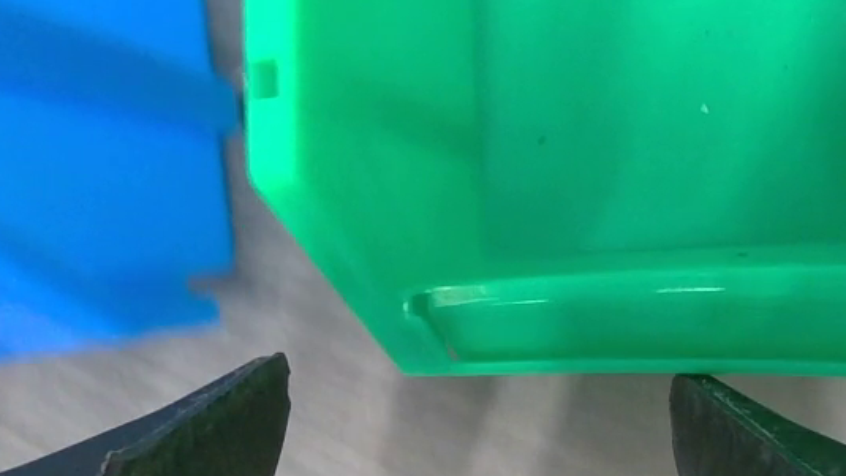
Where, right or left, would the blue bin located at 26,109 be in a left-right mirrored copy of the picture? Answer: Right.
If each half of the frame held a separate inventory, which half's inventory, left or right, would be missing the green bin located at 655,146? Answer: Left.
